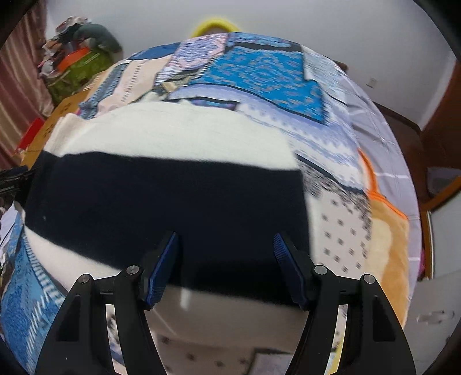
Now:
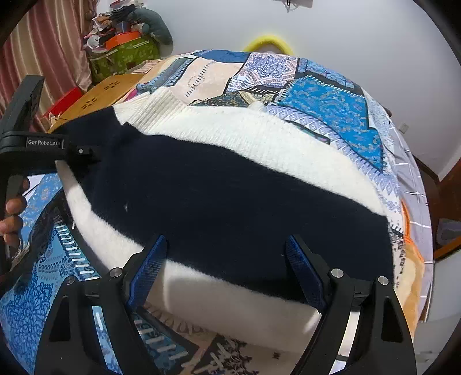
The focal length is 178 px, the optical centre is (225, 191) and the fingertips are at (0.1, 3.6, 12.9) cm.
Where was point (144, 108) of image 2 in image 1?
[56, 136]
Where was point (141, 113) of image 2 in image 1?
[54, 141]
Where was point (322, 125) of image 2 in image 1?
[233, 91]
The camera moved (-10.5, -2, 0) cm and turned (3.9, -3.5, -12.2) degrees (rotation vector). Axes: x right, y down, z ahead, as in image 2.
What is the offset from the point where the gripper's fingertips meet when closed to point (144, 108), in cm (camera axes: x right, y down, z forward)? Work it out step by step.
Match in image 1: (56, 136)
Lens distortion: too large to triangulate
Estimated depth ≈ 17.5 cm
Right of the camera ≈ -9.4 cm
Down from the camera ≈ -9.7 cm
From the fingertips = (right, down, depth) - fingertips = (-9.4, -9.7, 17.5) - (0.1, 3.6, 12.9) = (-9.5, -13.3, 4.6) cm
Would closing now pinch that exact spot? no
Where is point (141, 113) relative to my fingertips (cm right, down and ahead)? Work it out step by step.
Match in image 1: (54, 141)
Lens distortion: too large to triangulate
Estimated depth ≈ 17.4 cm
Right of the camera ≈ -9.6 cm
Down from the camera ≈ -8.9 cm
From the fingertips = (right, down, depth) - fingertips = (-9.6, -8.9, 17.4) - (0.1, 3.6, 12.9) = (-9.7, -12.5, 4.5) cm
Would closing now pinch that exact spot? no
